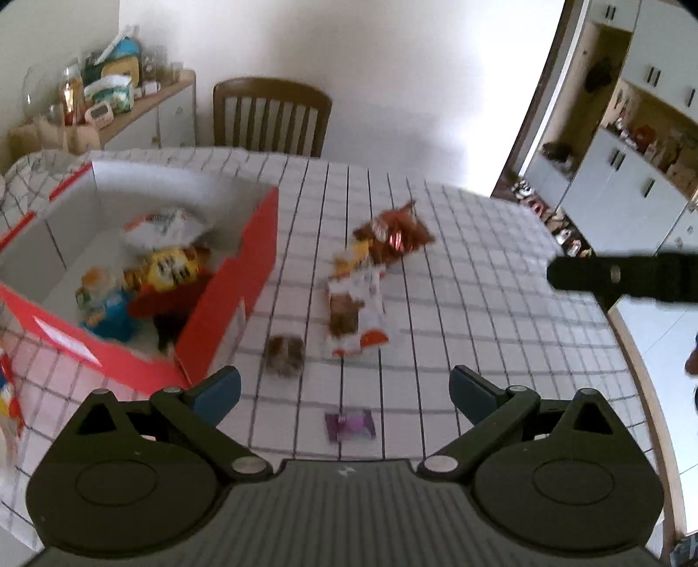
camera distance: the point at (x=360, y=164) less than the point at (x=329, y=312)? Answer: No.
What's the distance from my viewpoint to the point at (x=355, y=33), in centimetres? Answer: 83.2 centimeters.
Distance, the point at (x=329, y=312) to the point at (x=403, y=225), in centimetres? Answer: 13.8 centimeters.
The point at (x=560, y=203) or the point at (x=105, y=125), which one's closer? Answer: The point at (x=105, y=125).
